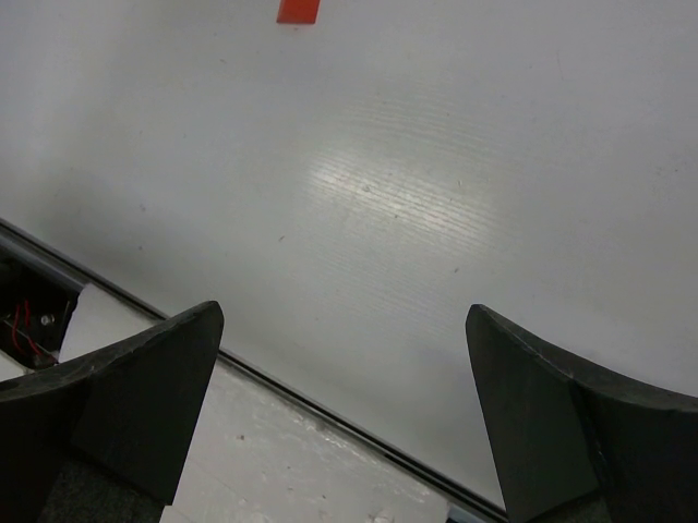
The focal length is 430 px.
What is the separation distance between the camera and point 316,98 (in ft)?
1.15

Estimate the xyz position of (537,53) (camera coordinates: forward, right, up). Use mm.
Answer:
(286, 120, 138)

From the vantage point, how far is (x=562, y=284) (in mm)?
273

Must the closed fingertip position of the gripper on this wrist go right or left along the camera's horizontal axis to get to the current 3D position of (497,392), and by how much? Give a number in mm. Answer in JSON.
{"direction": "right", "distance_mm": 44}

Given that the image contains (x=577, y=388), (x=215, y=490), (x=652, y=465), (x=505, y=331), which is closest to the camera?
(x=652, y=465)

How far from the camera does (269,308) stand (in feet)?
1.17

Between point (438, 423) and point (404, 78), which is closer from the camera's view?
point (438, 423)

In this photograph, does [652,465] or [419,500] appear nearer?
[652,465]

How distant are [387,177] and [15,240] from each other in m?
0.45

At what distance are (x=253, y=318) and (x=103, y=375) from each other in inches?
11.13

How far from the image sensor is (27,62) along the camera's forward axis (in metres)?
0.50

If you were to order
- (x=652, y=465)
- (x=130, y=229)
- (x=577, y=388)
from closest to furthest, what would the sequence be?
(x=652, y=465) → (x=577, y=388) → (x=130, y=229)

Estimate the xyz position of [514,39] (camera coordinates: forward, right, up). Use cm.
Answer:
(29.2, 10.7, 15.1)

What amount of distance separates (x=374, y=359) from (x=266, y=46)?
281 mm

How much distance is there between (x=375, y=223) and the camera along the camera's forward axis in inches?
12.75

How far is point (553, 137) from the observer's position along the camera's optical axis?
280mm

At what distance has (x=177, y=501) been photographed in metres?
0.38

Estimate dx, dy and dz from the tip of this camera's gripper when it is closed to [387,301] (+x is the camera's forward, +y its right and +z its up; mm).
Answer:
(168, 27, -13)

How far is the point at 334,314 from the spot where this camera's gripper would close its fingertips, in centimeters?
18.6

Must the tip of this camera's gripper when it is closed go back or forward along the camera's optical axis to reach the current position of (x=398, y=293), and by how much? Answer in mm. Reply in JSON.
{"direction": "forward", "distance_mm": 165}

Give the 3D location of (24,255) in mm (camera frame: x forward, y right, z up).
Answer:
(469, -371, 3)

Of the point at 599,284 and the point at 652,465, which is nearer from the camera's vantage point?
the point at 652,465

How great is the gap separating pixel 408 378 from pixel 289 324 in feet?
0.35

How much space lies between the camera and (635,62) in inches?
10.39

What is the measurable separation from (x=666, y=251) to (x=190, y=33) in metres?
0.43

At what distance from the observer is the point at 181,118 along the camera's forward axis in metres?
0.40

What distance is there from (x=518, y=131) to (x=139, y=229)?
1.159 ft
